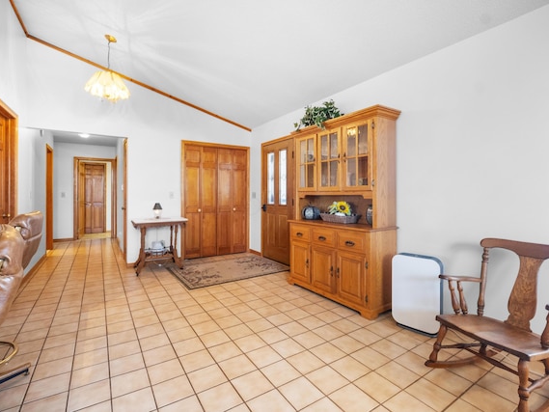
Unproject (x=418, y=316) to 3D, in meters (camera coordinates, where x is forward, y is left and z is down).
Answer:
(2.62, -1.31, 1.01)

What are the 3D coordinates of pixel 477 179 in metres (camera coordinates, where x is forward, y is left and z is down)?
(2.52, -1.78, -0.23)

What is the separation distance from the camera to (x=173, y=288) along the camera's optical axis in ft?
12.5

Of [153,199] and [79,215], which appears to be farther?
[79,215]

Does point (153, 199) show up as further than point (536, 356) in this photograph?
Yes

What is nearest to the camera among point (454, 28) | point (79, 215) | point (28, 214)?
point (28, 214)

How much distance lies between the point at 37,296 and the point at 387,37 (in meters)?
4.86

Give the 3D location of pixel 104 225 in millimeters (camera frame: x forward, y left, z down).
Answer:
(9066, 5463, 617)

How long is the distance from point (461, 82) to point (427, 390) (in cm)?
253

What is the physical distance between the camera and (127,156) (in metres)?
4.82

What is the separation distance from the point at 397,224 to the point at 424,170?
0.64m

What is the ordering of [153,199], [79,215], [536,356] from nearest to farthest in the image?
[536,356], [153,199], [79,215]

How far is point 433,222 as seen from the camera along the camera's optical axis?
2856 millimetres

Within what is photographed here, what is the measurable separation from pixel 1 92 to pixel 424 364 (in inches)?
193

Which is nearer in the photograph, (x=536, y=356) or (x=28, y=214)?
(x=536, y=356)

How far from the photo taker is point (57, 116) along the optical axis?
13.9 ft

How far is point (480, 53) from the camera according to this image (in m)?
2.47

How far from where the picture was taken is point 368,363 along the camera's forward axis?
2.16 meters

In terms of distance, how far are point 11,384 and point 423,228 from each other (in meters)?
3.56

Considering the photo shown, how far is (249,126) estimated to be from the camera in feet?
19.2

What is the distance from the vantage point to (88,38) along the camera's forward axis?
3740mm

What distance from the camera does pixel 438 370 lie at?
208cm

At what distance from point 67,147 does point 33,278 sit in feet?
15.0
